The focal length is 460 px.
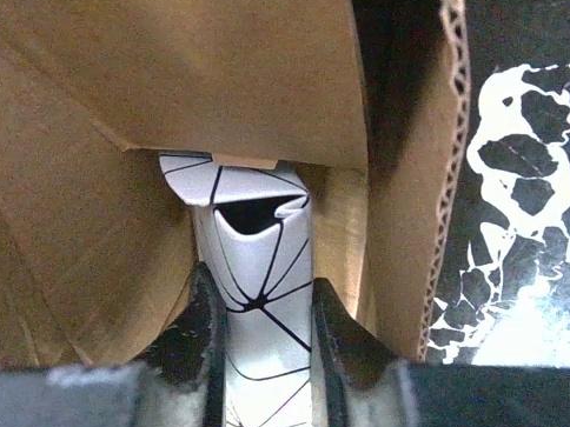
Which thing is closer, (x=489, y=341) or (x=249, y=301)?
(x=249, y=301)

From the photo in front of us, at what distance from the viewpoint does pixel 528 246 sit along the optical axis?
0.121 m

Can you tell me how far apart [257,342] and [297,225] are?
0.117 ft

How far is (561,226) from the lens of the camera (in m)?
0.112

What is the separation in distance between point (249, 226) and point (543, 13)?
76 mm

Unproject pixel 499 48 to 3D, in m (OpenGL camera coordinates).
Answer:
(0.047, 0.036, -0.102)

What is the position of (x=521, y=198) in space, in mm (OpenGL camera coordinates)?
(59, 4, -115)

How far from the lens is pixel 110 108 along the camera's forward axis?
0.099 meters

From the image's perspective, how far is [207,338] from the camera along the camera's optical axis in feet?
0.297

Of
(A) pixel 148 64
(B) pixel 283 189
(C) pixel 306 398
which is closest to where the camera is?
(A) pixel 148 64

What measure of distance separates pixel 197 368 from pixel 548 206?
91mm

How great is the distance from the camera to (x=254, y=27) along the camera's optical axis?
8.0cm

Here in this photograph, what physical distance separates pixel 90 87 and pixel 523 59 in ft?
0.301

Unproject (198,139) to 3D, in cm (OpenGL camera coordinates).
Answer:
(-2.0, 1.7, -10.8)

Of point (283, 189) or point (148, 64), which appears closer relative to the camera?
point (148, 64)

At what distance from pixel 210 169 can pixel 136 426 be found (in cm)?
7.5

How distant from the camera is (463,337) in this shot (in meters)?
0.151

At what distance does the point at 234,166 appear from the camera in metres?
0.116

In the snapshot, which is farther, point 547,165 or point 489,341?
point 489,341

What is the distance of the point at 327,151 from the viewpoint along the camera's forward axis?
109mm

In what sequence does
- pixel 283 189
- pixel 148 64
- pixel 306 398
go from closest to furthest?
pixel 148 64 < pixel 283 189 < pixel 306 398

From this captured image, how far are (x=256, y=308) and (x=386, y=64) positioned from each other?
67 mm

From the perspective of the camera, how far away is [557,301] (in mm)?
123
